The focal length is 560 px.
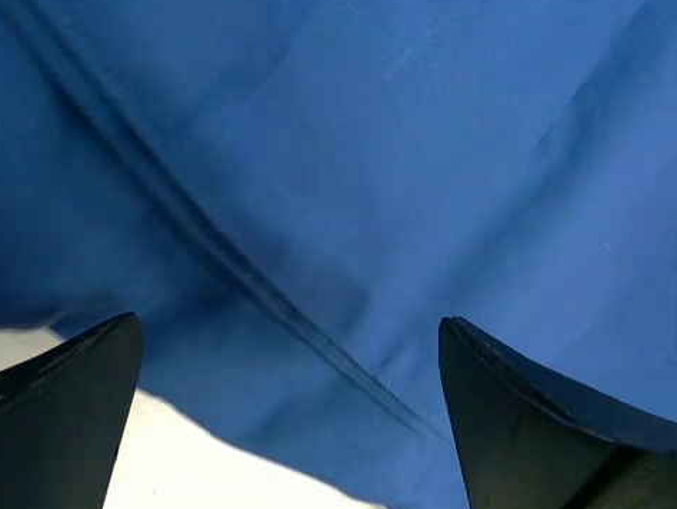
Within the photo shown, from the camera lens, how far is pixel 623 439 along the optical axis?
7.2cm

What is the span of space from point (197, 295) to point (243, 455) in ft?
0.400

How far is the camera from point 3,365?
167mm

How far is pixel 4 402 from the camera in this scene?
8.4 centimetres

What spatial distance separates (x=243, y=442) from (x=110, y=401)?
0.290ft

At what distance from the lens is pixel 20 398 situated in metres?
0.085

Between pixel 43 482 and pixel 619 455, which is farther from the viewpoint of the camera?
pixel 43 482

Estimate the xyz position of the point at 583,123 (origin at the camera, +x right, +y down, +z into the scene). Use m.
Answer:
(0.095, -0.051, 0.223)

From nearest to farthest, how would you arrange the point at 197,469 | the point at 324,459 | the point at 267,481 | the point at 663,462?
the point at 663,462 < the point at 324,459 < the point at 197,469 < the point at 267,481

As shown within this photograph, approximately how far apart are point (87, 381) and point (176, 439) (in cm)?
13.2

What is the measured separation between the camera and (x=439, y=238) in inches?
7.83

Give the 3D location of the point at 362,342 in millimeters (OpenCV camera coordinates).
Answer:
(8, 30, 192)

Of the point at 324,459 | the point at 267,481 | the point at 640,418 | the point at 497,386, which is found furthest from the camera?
the point at 267,481

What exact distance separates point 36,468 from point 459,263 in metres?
0.153

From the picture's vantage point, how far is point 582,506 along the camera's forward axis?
72 millimetres

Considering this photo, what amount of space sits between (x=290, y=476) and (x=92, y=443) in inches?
7.80

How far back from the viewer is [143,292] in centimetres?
16.0

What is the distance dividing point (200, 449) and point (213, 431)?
5.4 cm

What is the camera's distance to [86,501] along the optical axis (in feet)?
0.358

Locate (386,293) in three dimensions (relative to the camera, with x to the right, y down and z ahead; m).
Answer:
(0.016, 0.013, 0.192)

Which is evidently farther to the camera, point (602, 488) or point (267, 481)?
point (267, 481)

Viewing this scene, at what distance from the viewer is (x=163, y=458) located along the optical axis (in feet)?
0.756

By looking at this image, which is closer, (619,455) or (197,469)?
(619,455)
